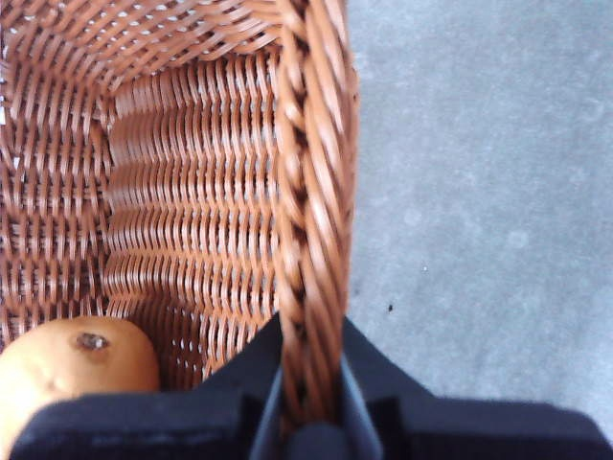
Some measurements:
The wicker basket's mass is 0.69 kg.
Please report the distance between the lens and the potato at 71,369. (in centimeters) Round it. 16
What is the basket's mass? The basket's mass is 0.69 kg.
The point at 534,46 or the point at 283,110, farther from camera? point at 534,46
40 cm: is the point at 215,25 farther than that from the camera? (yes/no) No
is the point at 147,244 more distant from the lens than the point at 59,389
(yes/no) Yes
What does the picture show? It shows a gripper at the rim of a brown wicker basket that holds a rounded orange-brown item, with a grey surface alongside.
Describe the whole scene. A brown woven wicker basket with a braided rim fills the left side of the view, resting by a plain grey surface. A rounded orange-brown item with a dark spot on it sits inside the basket at the lower left. The dark gripper is at the bottom edge, with its jaws on either side of the basket's rim.
